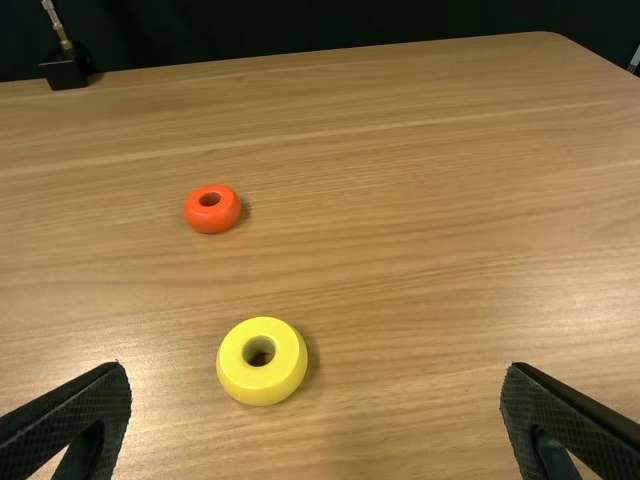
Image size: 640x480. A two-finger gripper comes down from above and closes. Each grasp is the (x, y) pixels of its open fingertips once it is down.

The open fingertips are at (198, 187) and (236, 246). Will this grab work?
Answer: Yes

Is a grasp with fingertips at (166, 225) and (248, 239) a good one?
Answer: No

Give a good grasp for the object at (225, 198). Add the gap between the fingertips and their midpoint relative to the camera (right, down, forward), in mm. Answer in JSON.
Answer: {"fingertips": [[173, 226], [255, 205]], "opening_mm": 66, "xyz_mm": [-78, -21, 310]}

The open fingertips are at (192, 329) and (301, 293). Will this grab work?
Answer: No

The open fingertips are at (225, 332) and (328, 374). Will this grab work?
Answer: Yes

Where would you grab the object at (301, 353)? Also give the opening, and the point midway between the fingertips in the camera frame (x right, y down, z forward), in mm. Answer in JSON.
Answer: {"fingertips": [[201, 388], [323, 348]], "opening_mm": 70, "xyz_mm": [-28, 70, 216]}

